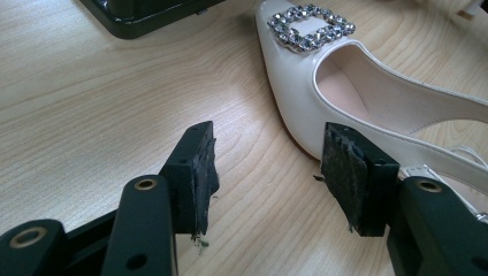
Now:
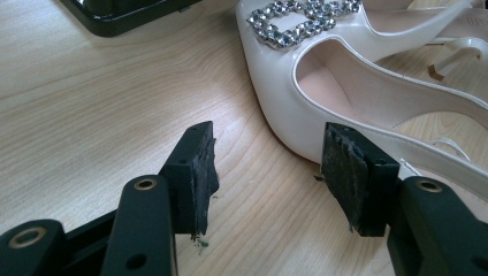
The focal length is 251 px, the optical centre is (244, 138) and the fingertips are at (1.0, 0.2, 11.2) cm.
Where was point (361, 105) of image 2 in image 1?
[378, 110]
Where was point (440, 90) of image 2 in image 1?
[460, 97]
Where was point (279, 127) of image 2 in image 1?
[296, 129]
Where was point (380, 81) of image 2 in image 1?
[398, 87]
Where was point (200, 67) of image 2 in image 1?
[218, 69]
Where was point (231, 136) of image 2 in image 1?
[250, 138]
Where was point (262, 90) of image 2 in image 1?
[281, 93]
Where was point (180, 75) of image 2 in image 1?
[198, 77]
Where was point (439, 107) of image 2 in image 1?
[459, 115]
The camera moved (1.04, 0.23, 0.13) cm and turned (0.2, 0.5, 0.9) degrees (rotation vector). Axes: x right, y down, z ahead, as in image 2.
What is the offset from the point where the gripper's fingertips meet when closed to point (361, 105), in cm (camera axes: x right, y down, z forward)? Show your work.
Match in image 1: (378, 110)
Lens distortion: small
Without the rotation = (378, 110) rotated by (-0.2, -0.5, -0.9) degrees = (375, 109)
Disparity in x = 375 - 361 = 14 px
Pixels from centre = 375 - 244 = 131 px
Depth = (focal length × move right - pixels from centre × move ahead) / disparity = (251 × 1.04 - 131 × 0.13) / 14 = (261.04 - 17.03) / 14 = 244.01 / 14 = 17.4 cm
Right of the camera = (x - centre x) × depth / focal length = (361 - 244) × 17.4 / 251 = 8.1 cm
Down from the camera = (y - centre y) × depth / focal length = (105 - 138) × 17.4 / 251 = -2.3 cm
From the fingertips = (right, down, depth) - fingertips = (8.1, -2.3, 17.4) - (1.0, 0.2, 11.2) = (7.1, -2.5, 6.2) cm
Would the fingertips close on that exact spot? no
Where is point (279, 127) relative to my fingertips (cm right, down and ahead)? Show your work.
Match in image 1: (296, 129)
Lens distortion: small
Without the rotation = (296, 129) rotated by (-0.2, -0.5, -0.9) degrees = (294, 129)
Disparity in x = 294 - 279 = 15 px
Pixels from centre = 294 - 244 = 50 px
Depth = (focal length × move right - pixels from centre × move ahead) / disparity = (251 × 1.04 - 50 × 0.13) / 15 = (261.04 - 6.5) / 15 = 254.54 / 15 = 17.0 cm
Right of the camera = (x - centre x) × depth / focal length = (279 - 244) × 17.0 / 251 = 2.4 cm
Down from the camera = (y - centre y) × depth / focal length = (127 - 138) × 17.0 / 251 = -0.7 cm
From the fingertips = (right, down, depth) - fingertips = (2.4, -0.7, 17.0) - (1.0, 0.2, 11.2) = (1.4, -0.9, 5.8) cm
Would the fingertips close on that exact spot? no
